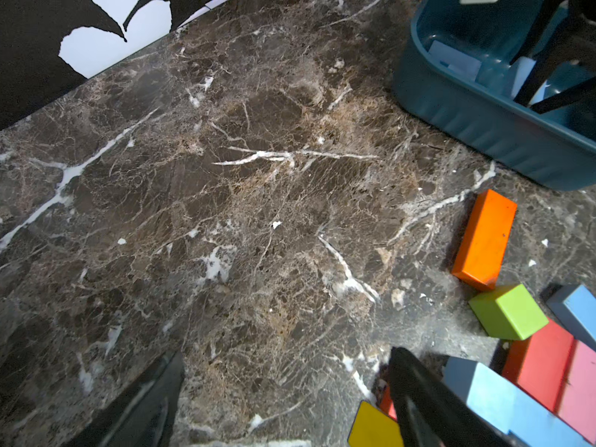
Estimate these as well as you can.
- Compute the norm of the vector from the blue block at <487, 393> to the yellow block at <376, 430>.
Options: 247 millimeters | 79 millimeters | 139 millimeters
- 79 millimeters
